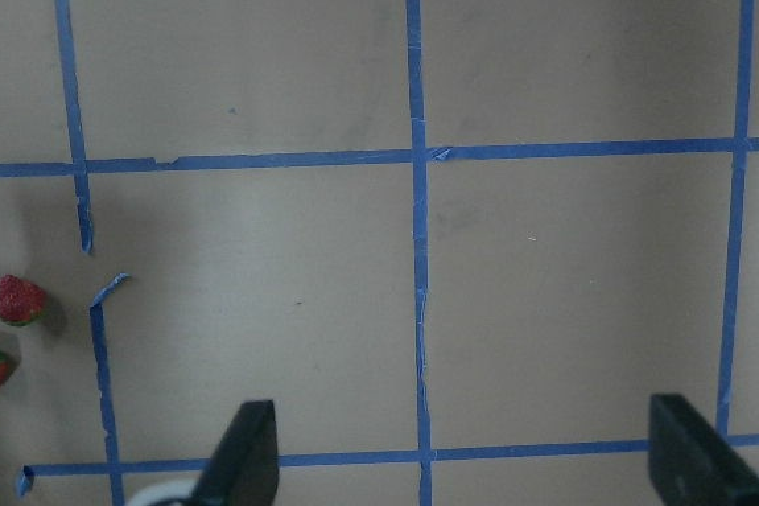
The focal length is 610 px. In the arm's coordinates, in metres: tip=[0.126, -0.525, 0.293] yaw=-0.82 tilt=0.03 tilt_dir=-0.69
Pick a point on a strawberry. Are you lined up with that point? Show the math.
Strawberry: pixel (21, 300)
Where the gripper would land: (420, 230)
Gap right in the picture ≈ -0.280 m
Gap up in the picture ≈ -0.037 m
Picture right, in the arm's axes = (cos(yaw), sin(yaw)) = (cos(-0.82), sin(-0.82)) = (0.682, -0.731)
Picture up, in the arm's axes = (-sin(yaw), cos(yaw)) = (0.731, 0.682)
Move = gap right * picture right + gap up * picture up = -0.280 * (0.682, -0.731) + (-0.037) * (0.731, 0.682) = (-0.218, 0.179) m
Goal = tip + move = (0.126, -0.525) + (-0.218, 0.179) = (-0.092, -0.346) m
Length of the move = sqrt((-0.218)^2 + 0.179^2) = 0.282 m
Lined up (within 0.02 m)? 0.282 >= 0.02, so no
